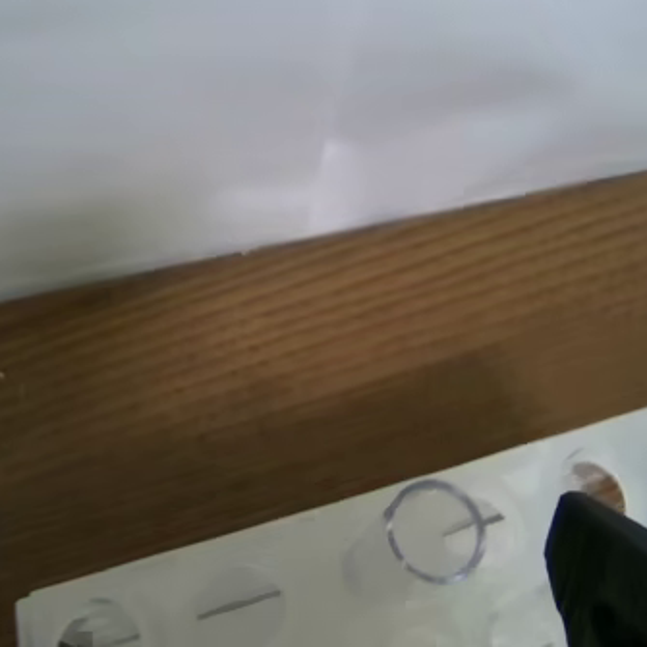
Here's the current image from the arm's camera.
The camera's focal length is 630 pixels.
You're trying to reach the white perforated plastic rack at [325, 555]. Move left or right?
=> Right
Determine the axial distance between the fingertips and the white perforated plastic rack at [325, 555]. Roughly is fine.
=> 3 centimetres
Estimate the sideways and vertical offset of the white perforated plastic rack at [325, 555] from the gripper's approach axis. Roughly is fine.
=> Right: 1 centimetre, down: 4 centimetres
